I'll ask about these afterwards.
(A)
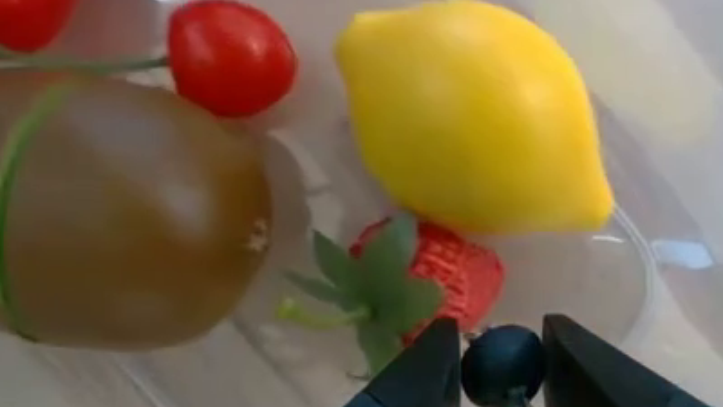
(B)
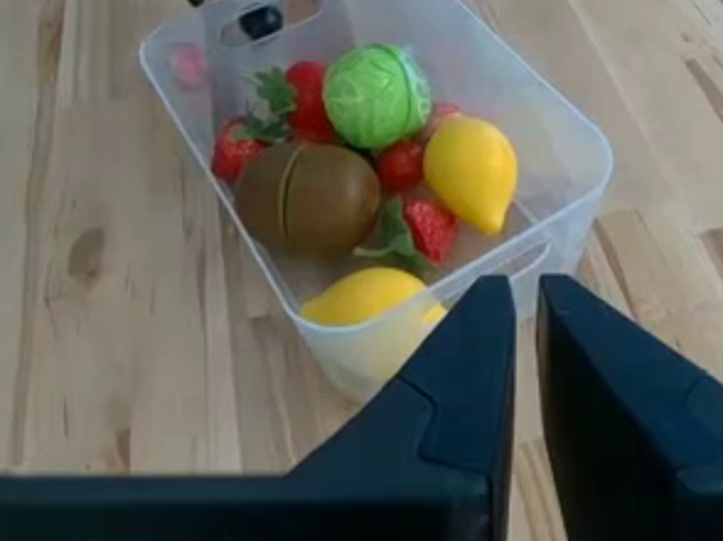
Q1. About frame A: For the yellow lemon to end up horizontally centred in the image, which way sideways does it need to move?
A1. left

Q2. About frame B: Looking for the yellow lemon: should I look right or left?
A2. right

